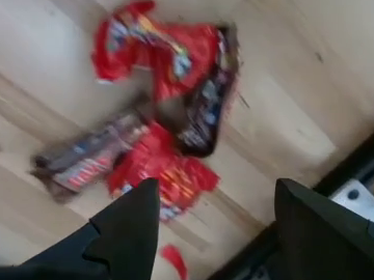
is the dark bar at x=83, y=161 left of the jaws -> Yes.
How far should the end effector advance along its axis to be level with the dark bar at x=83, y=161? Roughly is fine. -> 11 centimeters.
